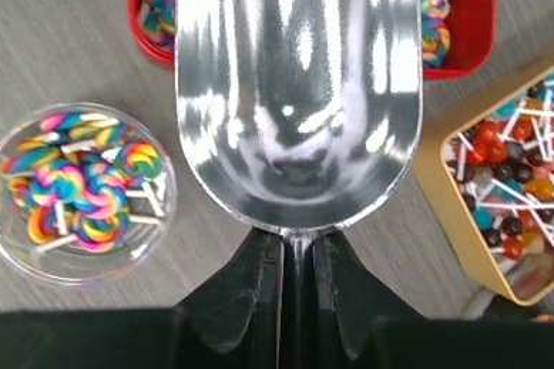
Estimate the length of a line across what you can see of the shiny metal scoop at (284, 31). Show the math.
Real size ≈ 5.3 cm
Endpoints: (177, 31), (419, 31)
Size in pixels = 419 - 177 = 242 px
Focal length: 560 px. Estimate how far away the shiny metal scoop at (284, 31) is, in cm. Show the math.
Depth = focal length * real size / size in pixels = 560 * 5.3 / 242 = 12.3 cm
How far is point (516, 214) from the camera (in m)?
0.356
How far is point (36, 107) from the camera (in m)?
0.289
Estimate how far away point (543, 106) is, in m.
0.344
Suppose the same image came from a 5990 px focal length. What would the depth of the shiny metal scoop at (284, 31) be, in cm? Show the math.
Depth = focal length * real size / size in pixels = 5990 * 5.3 / 242 = 131.2 cm
